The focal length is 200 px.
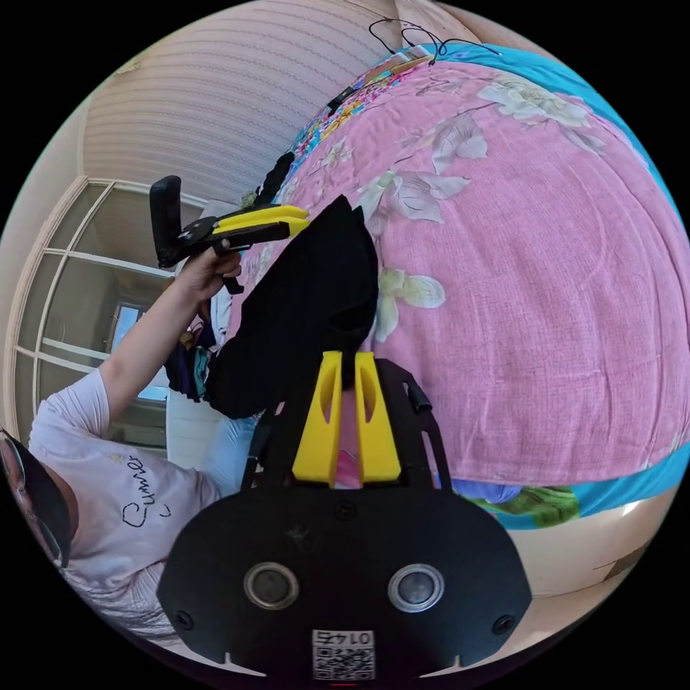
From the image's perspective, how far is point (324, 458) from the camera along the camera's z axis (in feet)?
0.206

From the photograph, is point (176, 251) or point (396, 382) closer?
point (396, 382)

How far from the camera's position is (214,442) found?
57.3 cm

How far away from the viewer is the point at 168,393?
46.97 inches

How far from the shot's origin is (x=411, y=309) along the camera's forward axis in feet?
0.410

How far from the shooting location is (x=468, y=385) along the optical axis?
9.1cm

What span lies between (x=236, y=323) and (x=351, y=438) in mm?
649

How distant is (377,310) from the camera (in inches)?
5.93

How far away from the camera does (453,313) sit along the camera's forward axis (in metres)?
0.102

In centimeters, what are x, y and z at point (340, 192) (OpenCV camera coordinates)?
(-0.3, -24.1, 25.0)

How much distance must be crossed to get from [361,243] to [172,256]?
21.3 cm

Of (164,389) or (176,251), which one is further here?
(164,389)

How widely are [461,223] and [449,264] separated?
0.033m

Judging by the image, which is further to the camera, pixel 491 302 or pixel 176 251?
pixel 176 251

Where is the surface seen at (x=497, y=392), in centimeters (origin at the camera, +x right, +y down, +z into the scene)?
(7.4, 2.0, 7.8)

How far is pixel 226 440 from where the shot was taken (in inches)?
22.67

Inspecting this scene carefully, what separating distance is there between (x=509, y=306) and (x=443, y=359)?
0.046 meters

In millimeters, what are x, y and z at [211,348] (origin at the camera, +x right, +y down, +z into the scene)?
(-665, -17, 902)

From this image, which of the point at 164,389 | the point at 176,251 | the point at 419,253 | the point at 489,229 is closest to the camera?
the point at 489,229

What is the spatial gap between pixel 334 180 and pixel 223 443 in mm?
770

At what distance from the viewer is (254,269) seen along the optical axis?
0.610 metres

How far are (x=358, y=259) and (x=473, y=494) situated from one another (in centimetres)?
19.7

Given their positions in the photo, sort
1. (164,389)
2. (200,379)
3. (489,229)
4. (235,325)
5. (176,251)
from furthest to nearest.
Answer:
1. (164,389)
2. (200,379)
3. (235,325)
4. (176,251)
5. (489,229)
